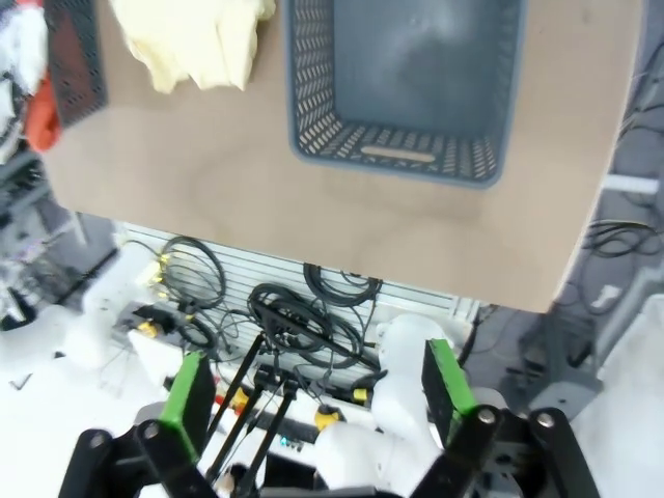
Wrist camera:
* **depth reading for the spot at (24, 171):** 190.9 centimetres
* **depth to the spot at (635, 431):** 104.3 centimetres
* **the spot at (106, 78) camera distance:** 55.9 centimetres
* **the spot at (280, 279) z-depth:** 92.7 centimetres
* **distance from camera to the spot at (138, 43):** 45.5 centimetres
